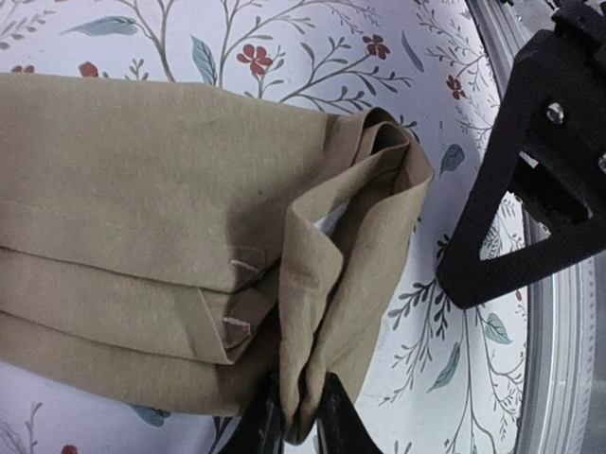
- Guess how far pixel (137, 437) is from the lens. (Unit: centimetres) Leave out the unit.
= 7.7
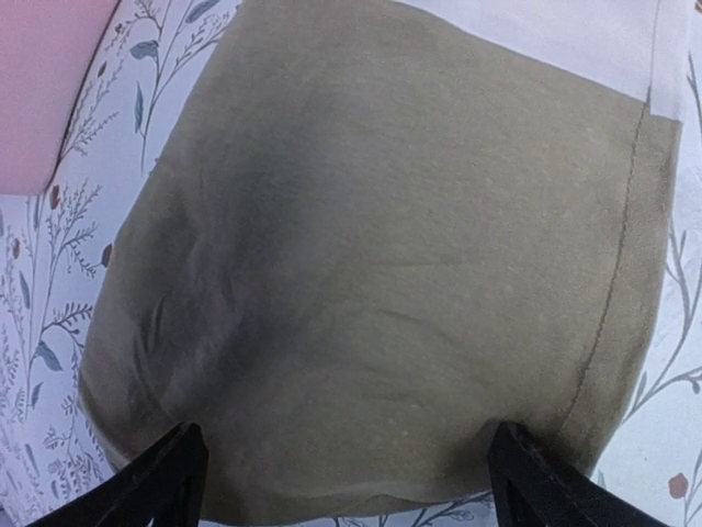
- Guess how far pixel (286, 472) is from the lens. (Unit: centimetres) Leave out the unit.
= 11.4
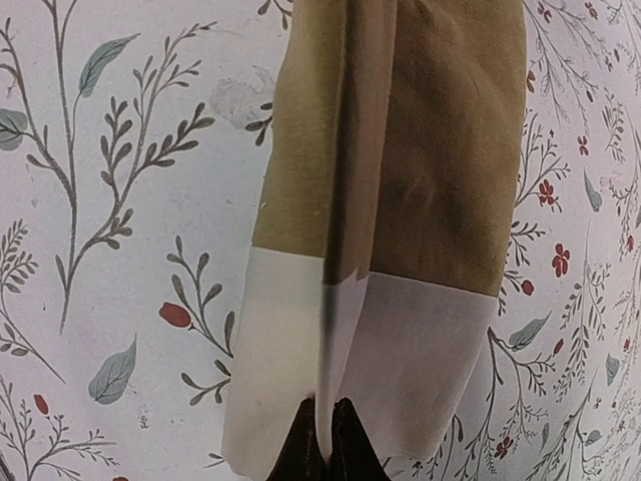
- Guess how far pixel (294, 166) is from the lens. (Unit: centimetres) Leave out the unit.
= 10.1
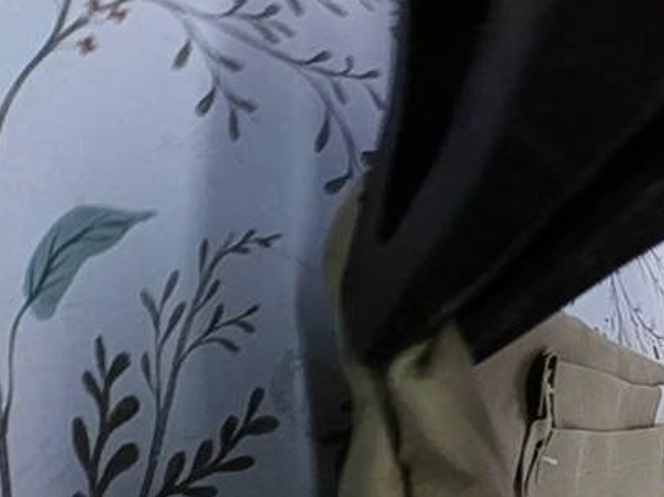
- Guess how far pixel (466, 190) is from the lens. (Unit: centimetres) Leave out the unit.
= 4.8
